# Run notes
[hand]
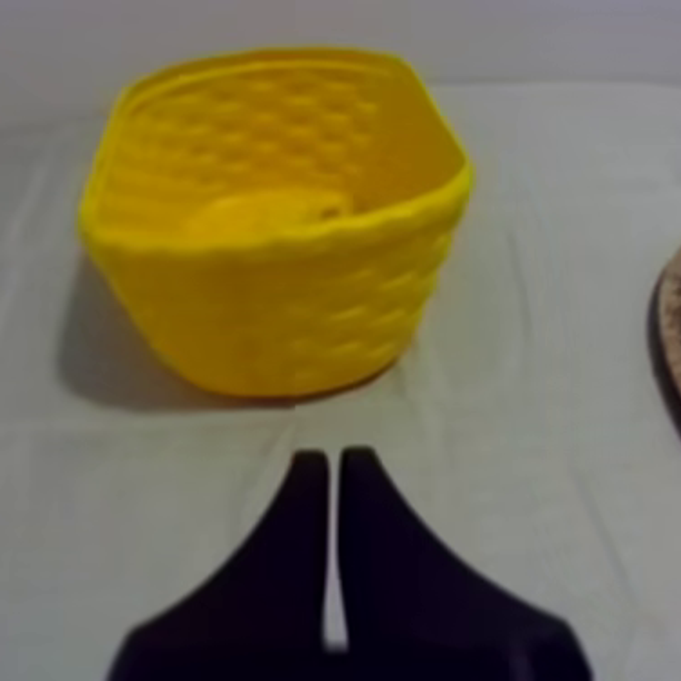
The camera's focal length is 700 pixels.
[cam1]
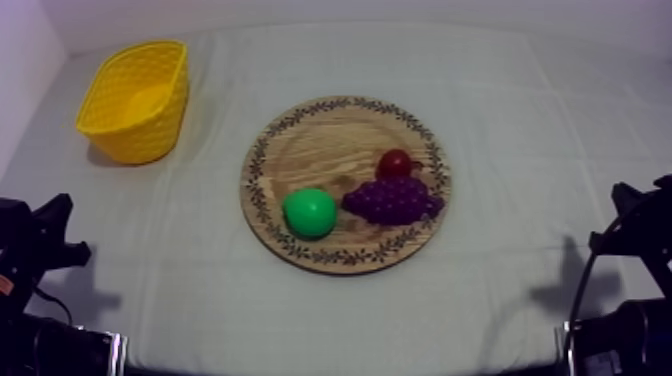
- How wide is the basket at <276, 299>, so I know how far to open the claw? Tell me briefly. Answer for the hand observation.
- About 0.182 m across.
